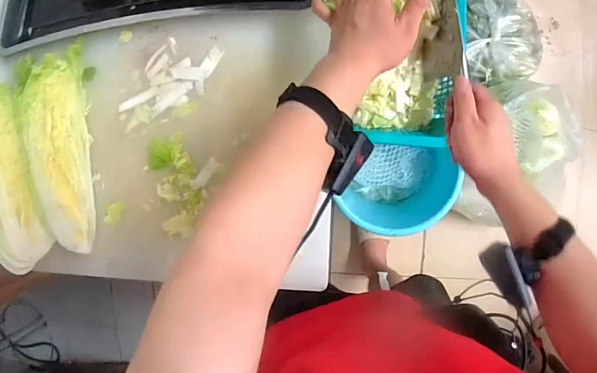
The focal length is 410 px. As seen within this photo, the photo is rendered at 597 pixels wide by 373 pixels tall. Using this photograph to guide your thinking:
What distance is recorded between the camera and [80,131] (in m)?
0.568

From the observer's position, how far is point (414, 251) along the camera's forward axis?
1396mm

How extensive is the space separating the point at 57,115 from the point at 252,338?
18.29 inches

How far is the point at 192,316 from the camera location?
0.800 feet

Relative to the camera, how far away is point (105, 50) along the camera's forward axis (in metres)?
0.579

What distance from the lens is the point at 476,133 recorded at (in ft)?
1.282

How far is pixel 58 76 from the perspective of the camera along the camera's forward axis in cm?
52.4

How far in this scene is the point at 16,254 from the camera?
54.9 centimetres

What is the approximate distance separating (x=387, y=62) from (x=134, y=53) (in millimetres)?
393

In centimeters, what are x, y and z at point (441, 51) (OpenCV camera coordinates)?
(17.0, -17.4, 46.7)

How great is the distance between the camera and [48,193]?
1.728ft

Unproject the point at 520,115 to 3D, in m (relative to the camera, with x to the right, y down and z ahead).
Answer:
(0.626, -0.228, 1.042)

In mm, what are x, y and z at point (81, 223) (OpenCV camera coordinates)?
(-315, 40, 532)

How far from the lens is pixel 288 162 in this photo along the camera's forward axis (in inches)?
13.36
